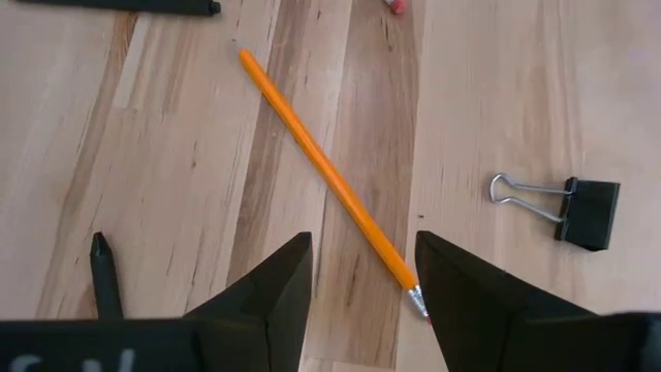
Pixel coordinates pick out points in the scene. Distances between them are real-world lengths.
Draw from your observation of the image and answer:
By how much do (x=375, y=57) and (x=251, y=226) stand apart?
117 mm

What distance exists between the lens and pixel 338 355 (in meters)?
0.156

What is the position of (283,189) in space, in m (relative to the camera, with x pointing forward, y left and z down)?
(0.176, 0.028, 0.002)

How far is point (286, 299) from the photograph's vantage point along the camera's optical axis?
6.9 centimetres

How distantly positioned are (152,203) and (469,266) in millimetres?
163

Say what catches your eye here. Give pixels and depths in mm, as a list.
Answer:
- orange pencil (329, 181): 173 mm
- binder clip (563, 205): 165 mm

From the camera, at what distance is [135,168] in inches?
7.18

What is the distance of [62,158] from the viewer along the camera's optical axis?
186 mm

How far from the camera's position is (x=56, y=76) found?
198 mm

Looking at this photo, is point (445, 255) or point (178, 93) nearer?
point (445, 255)

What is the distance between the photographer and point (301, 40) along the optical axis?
19.6cm

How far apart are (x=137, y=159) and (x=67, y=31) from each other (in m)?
0.101

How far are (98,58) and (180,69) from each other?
52mm

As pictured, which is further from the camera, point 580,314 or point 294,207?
point 294,207

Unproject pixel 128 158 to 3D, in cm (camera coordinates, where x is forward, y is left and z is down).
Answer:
(18.4, 11.5, -1.5)

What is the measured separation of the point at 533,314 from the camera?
0.057m

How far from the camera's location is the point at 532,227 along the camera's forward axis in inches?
6.52

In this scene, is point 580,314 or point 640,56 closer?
point 580,314
